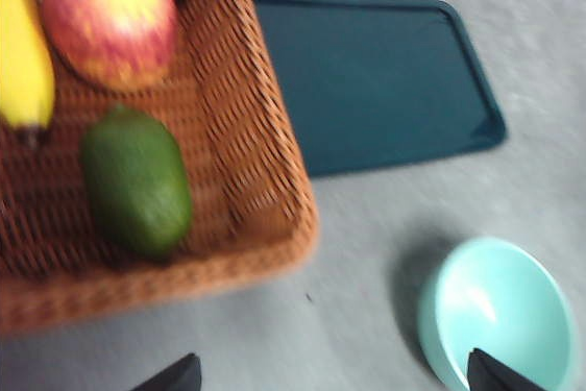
> Specify the displacement of the fingertips to the yellow banana, resolved along the gripper's left-right, up-down and forward-back axes. No need to be exact. Reply in plain English.
Measured from the fingertips in the gripper frame, the yellow banana lies 16 centimetres to the left, 8 centimetres up and 16 centimetres forward.
> up or down in the picture so the gripper points at the dark green avocado
Reply in plain English.
In the wrist camera image, pointing straight at the dark green avocado requires the gripper to move up.
> How much lateral travel brings the tool tip in line with the brown wicker basket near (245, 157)? No need to be exact. Reply in plain English.
The sideways correction needed to align the end effector with the brown wicker basket is 6 centimetres to the left.
> I want to touch the red apple. How should I move, in my own frame? No need to be exact. Reply in plain English.
The move that takes the tool tip to the red apple, in its own frame, is 12 centimetres to the left, 9 centimetres up and 17 centimetres forward.
> so is the dark green avocado left of the tool tip or what
Yes.
> Would moving the gripper 9.2 centimetres in its pointing direction leave it still before the brown wicker basket?
Yes.
